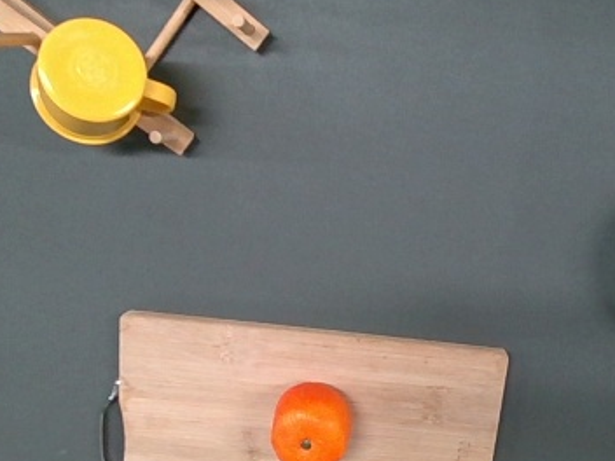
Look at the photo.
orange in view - 1
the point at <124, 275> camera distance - 59.3 centimetres
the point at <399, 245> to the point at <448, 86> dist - 13.3 centimetres
